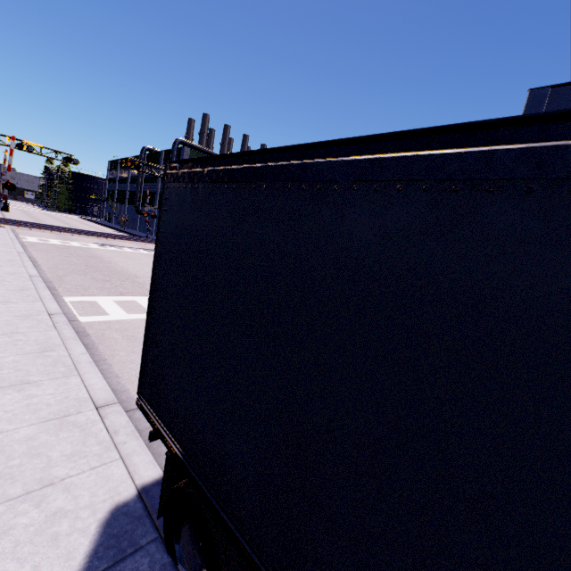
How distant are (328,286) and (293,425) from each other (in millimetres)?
893

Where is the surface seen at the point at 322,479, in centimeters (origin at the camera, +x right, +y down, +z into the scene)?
(21, 109, 161)

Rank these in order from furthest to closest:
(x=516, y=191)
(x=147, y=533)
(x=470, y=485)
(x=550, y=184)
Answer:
1. (x=147, y=533)
2. (x=470, y=485)
3. (x=516, y=191)
4. (x=550, y=184)

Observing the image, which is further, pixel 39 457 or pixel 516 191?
pixel 39 457

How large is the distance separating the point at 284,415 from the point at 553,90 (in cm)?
2470

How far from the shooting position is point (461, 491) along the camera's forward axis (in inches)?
45.3

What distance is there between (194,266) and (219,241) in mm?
435

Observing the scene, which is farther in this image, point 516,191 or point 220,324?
point 220,324

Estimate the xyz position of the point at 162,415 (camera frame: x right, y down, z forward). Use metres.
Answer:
(-1.29, 1.36, 3.00)

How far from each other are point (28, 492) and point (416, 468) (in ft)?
13.6

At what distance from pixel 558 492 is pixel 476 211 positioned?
1.02 m

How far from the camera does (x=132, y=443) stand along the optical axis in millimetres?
4039

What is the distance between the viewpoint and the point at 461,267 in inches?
46.0

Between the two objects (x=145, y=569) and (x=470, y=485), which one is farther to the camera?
(x=145, y=569)

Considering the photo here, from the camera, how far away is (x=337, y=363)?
1560 millimetres

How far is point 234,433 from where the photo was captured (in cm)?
217

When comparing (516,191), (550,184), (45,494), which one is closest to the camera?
(550,184)

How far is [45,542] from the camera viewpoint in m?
2.71

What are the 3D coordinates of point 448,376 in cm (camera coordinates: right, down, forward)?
(68, 38, 119)

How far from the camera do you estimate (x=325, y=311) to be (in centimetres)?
162

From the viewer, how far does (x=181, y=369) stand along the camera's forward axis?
2.75 metres

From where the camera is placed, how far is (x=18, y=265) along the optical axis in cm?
1274

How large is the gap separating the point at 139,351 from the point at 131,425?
343 centimetres
